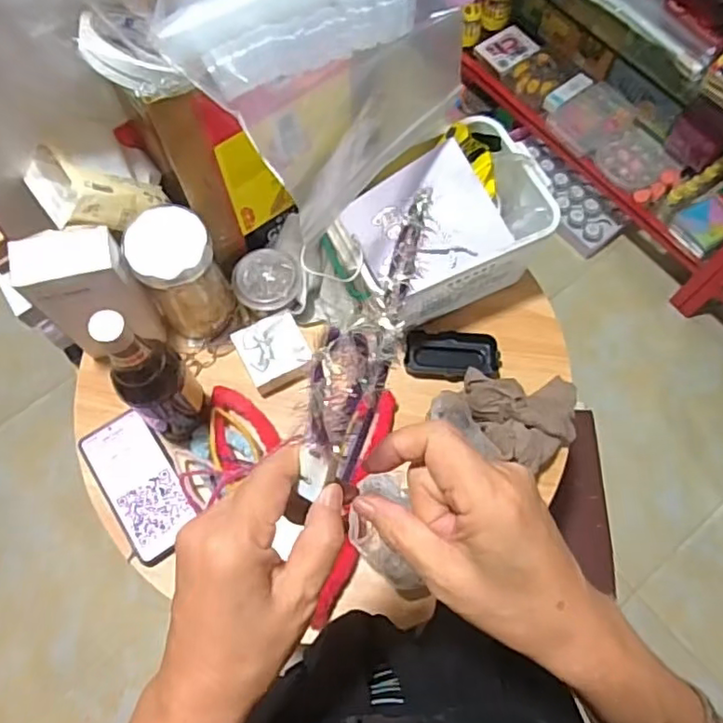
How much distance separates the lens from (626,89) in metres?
1.438

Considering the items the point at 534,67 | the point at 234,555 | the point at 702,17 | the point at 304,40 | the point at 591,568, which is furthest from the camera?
the point at 534,67

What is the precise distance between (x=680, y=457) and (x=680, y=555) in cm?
20.9

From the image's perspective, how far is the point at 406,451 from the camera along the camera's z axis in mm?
286

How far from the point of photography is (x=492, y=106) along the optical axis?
1622 millimetres

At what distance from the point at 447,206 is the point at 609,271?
0.939 meters

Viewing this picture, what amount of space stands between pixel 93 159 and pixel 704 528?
1329mm

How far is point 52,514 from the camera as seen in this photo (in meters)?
1.315

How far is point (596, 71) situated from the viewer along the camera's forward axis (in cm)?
147.5

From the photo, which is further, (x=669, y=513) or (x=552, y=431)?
(x=669, y=513)

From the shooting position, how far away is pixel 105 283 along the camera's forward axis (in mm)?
590

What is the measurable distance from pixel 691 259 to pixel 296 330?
1071 mm

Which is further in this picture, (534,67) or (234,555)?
(534,67)

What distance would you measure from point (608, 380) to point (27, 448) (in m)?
1.304

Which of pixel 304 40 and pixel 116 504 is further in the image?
pixel 116 504

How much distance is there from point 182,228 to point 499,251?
0.330 meters

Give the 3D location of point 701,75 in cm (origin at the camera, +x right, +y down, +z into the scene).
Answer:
(63.1, -53.0, 112.4)

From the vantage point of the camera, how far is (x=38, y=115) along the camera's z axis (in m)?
0.607

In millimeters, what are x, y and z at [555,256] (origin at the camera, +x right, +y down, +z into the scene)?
(475, -257, 1479)

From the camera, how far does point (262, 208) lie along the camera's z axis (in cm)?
69.7

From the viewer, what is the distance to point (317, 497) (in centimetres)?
29.3

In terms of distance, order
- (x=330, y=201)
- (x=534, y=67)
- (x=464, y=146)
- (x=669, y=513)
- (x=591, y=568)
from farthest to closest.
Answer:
1. (x=534, y=67)
2. (x=669, y=513)
3. (x=591, y=568)
4. (x=464, y=146)
5. (x=330, y=201)

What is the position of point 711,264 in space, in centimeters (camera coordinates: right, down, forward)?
(77.1, -21.3, 133.4)
